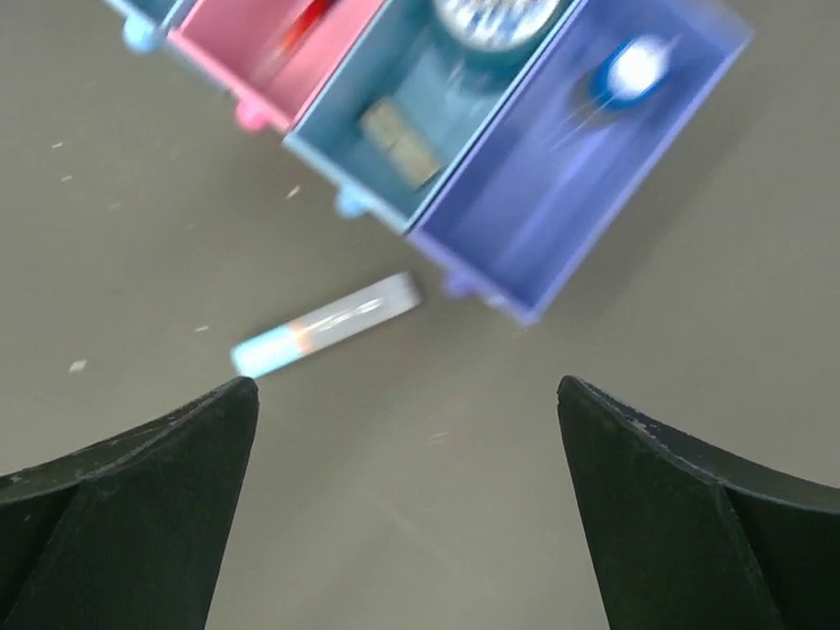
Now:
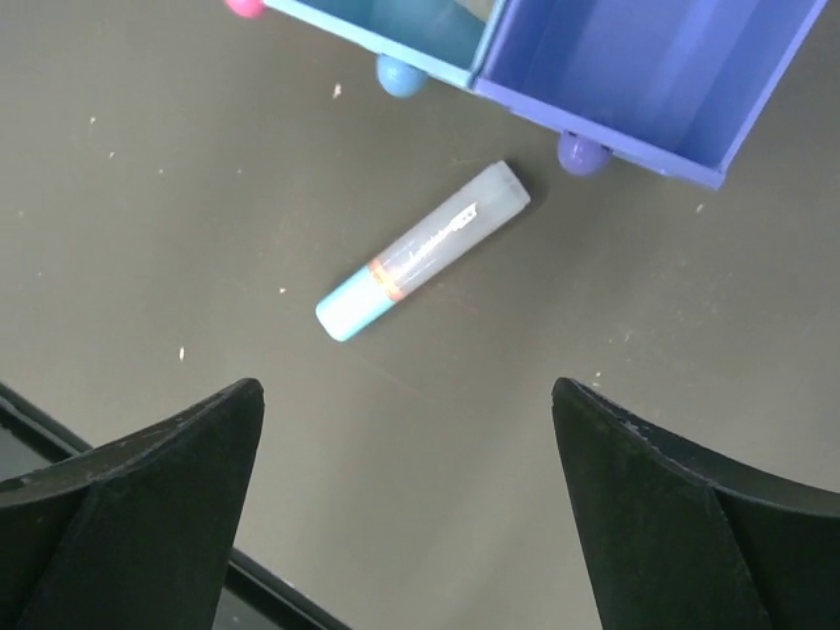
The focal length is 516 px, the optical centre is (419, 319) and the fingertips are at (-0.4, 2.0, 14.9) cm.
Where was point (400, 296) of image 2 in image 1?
[308, 353]
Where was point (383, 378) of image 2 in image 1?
[274, 415]
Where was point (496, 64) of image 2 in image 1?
[424, 222]
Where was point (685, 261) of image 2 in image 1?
[503, 367]
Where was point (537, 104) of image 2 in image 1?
[445, 248]
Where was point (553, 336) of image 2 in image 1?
[407, 404]
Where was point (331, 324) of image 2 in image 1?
[245, 365]
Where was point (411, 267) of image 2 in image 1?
[323, 332]
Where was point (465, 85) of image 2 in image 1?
[404, 230]
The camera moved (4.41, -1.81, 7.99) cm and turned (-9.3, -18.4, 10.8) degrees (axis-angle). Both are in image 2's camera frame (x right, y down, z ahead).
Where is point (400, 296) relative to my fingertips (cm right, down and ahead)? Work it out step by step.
In image 1: (308, 353)
Lens distortion: small
Without the rotation = (308, 353) rotated by (9.3, 18.4, -10.8) degrees = (475, 273)
Shift in x = 475 - 400 = 75 px
Pixels from centre = 475 - 419 = 56 px
Depth = (focal length × move right - pixels from centre × move ahead) / shift = (516 × 4.41 - 56 × 7.99) / 75 = (2275.56 - 447.44) / 75 = 1828.12 / 75 = 24.4 cm
Right of the camera = (x - centre x) × depth / focal length = (400 - 419) × 24.4 / 516 = -0.9 cm
Down from the camera = (y - centre y) × depth / focal length = (296 - 319) × 24.4 / 516 = -1.1 cm
Offset = (right, down, depth) - fingertips = (-0.9, -1.1, 24.4) - (-0.4, 2.0, 14.9) = (-0.5, -3.1, 9.5) cm
If I closed now, would that point be between the fingertips? no
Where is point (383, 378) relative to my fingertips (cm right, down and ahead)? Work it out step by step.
In image 1: (274, 415)
Lens distortion: small
Without the rotation = (274, 415) rotated by (9.3, 18.4, -10.8) degrees = (455, 337)
Shift in x = 455 - 383 = 72 px
Pixels from centre = 455 - 419 = 36 px
Depth = (focal length × move right - pixels from centre × move ahead) / shift = (516 × 4.41 - 36 × 7.99) / 72 = (2275.56 - 287.64) / 72 = 1987.92 / 72 = 27.6 cm
Right of the camera = (x - centre x) × depth / focal length = (383 - 419) × 27.6 / 516 = -1.9 cm
Down from the camera = (y - centre y) × depth / focal length = (378 - 319) × 27.6 / 516 = 3.2 cm
Offset = (right, down, depth) - fingertips = (-1.9, 3.2, 27.6) - (-0.4, 2.0, 14.9) = (-1.5, 1.2, 12.7) cm
If I closed now, would that point be between the fingertips? no
